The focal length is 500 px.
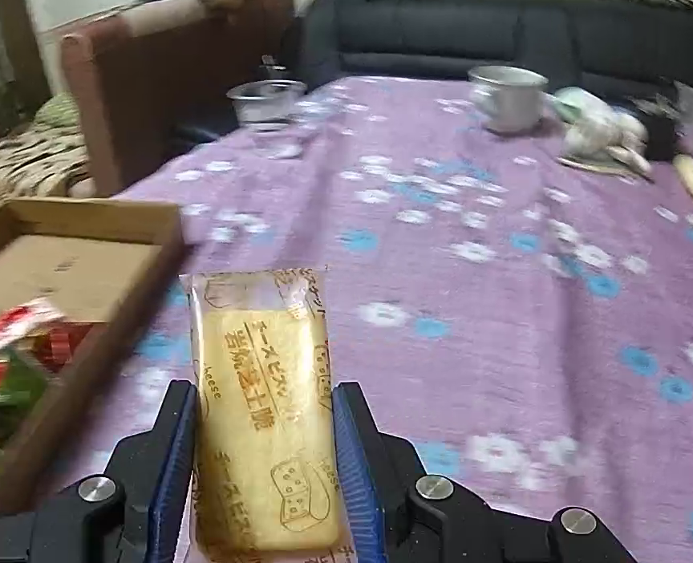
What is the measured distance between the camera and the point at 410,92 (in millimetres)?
695

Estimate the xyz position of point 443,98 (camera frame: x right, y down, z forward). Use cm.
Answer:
(14.4, -25.7, 66.3)

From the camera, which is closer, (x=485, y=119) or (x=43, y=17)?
(x=485, y=119)

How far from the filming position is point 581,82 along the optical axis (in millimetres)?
1255

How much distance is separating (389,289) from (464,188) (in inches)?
6.16

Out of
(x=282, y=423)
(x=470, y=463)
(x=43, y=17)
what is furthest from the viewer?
(x=43, y=17)

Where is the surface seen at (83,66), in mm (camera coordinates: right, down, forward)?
(-727, -618, 1159)

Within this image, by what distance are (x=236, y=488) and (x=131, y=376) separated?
0.637ft

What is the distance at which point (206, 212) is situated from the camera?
0.426 meters

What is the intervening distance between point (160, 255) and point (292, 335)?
0.240 m

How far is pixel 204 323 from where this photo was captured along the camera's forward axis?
12.9 centimetres

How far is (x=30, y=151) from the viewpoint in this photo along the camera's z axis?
1.994 meters

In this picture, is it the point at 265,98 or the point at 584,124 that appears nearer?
the point at 584,124

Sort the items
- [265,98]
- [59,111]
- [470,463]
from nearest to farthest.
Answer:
[470,463]
[265,98]
[59,111]

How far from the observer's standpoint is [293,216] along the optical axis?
0.394 meters

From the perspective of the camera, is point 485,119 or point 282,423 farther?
point 485,119

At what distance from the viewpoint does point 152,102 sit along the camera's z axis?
4.462ft

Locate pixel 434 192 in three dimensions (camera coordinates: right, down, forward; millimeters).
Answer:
(79, -77, 428)

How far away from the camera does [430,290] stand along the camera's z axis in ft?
1.055

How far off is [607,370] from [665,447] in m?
0.059

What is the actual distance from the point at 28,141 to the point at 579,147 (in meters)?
2.604

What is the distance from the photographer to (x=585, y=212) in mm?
380

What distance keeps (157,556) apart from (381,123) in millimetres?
590
